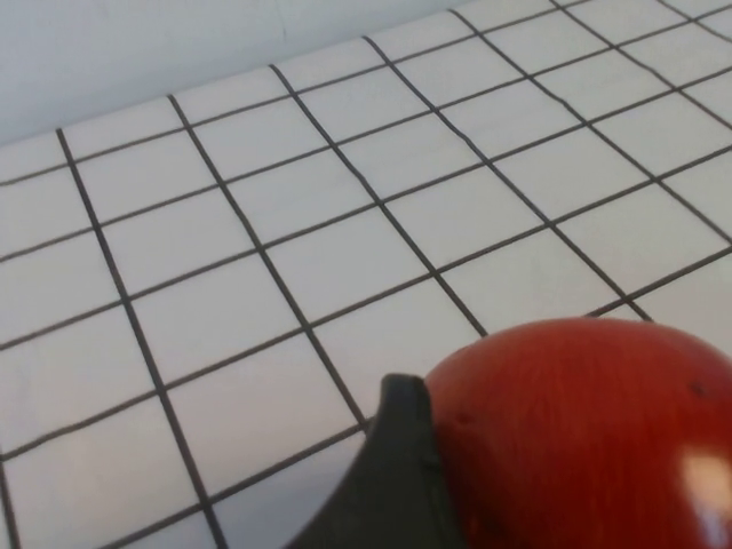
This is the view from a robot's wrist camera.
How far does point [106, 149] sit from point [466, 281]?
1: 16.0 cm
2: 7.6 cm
1
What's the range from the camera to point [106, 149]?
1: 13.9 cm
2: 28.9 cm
2
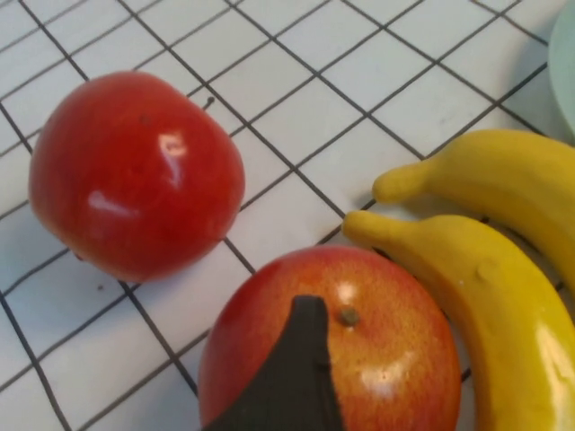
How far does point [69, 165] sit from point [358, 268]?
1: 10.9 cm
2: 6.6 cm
1
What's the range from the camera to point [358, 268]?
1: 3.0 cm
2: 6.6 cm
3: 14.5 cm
3
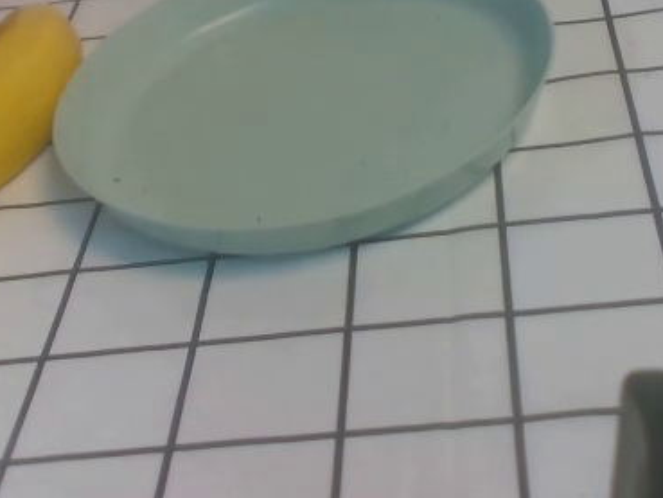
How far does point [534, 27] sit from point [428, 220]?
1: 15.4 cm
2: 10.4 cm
2
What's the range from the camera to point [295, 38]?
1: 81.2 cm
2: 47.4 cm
2
